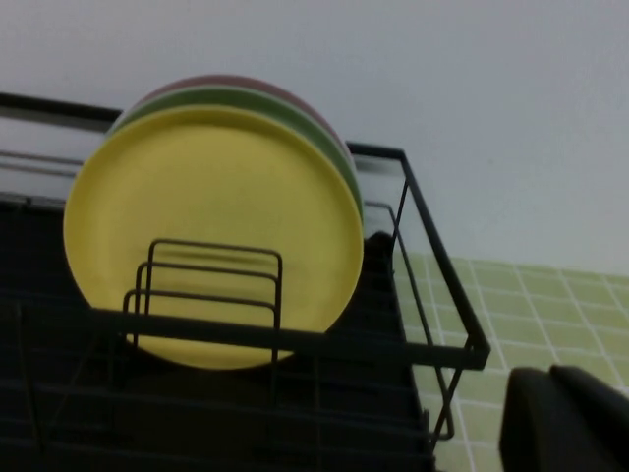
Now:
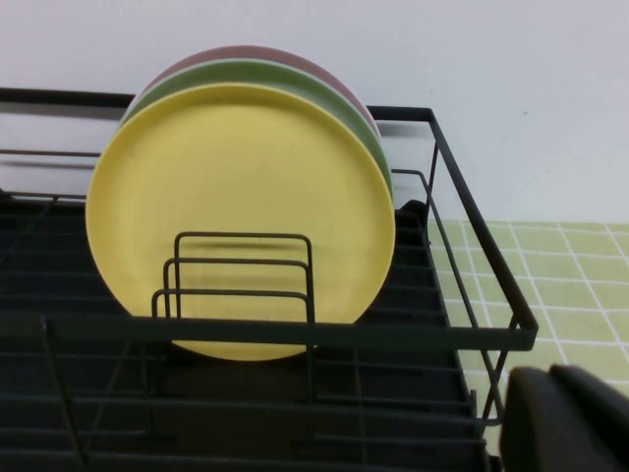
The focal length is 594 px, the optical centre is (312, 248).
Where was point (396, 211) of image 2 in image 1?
[365, 239]
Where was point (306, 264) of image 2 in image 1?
[276, 276]
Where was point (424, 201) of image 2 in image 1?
[391, 232]
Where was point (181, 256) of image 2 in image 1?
[155, 260]
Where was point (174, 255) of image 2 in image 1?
[148, 259]
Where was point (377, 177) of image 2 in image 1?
[350, 204]
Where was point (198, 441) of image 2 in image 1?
[157, 442]
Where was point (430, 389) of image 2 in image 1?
[385, 408]
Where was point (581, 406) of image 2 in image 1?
on the gripper
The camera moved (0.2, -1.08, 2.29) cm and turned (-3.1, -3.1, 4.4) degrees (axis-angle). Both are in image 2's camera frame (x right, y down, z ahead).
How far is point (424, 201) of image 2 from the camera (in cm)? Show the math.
Same point in image 1: (391, 232)
Lens distortion: small
With the camera's turn undone = (391, 232) rotated by (3.1, 3.1, -4.4) degrees = (422, 192)
Shift in y = 192 - 201 = -9 px, too small to triangulate
Estimated depth ≈ 66.7 cm
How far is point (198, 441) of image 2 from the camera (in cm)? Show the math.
Same point in image 1: (157, 442)
Lens distortion: small
With the camera's turn undone = (157, 442) rotated by (3.1, 3.1, -4.4) degrees = (207, 415)
Shift in y = 415 - 441 = -26 px
Pixels from centre = 415 - 248 = 167 px
Depth = (focal length × move down - pixels from centre × move ahead) / shift = (594 × (-1.08) - 167 × 2.29) / (-26) = (-641.52 - 382.43) / (-26) = -1023.95 / (-26) = 39.4 cm
